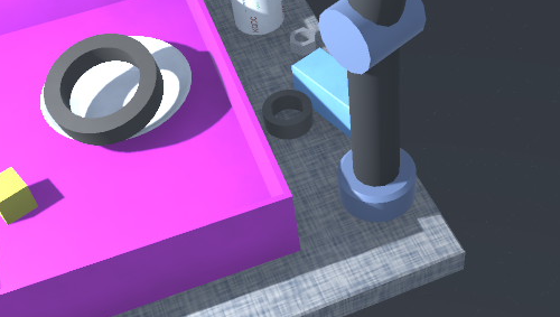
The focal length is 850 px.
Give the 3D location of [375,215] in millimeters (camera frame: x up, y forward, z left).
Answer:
(-49, 719, -82)

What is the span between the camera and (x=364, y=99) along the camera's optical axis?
63.5 cm

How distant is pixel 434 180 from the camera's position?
1.927 meters

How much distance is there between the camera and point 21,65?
0.908m

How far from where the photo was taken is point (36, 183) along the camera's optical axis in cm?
79.8

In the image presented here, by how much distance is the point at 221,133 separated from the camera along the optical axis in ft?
2.670

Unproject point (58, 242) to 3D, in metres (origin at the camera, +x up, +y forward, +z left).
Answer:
(-0.073, 0.750, 0.192)

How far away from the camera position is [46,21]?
0.950 meters

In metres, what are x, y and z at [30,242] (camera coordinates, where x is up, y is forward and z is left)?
(-0.073, 0.753, 0.217)

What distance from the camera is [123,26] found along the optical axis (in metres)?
0.933

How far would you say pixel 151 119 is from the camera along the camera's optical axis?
79.3 cm

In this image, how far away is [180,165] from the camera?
2.603 feet
